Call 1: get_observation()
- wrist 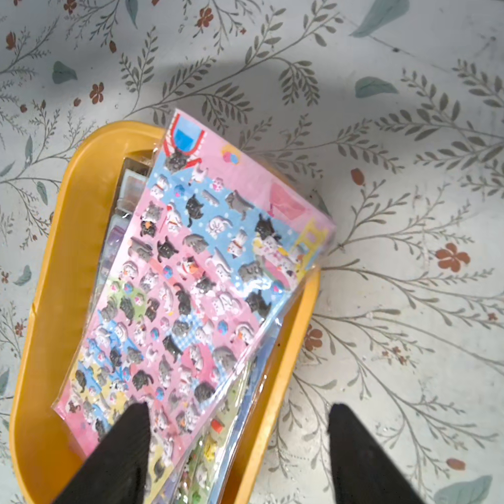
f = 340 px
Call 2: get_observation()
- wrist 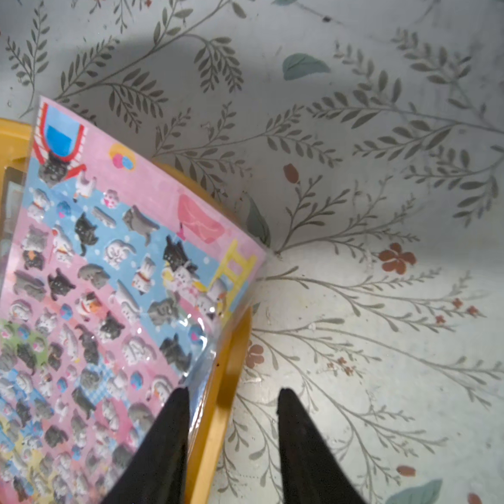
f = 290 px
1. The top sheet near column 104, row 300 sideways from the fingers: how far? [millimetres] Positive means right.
-53
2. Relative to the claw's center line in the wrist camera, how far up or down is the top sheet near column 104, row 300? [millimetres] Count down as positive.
-17
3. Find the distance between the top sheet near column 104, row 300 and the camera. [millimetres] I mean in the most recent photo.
115
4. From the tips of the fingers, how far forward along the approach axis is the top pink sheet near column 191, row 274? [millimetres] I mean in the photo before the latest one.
83
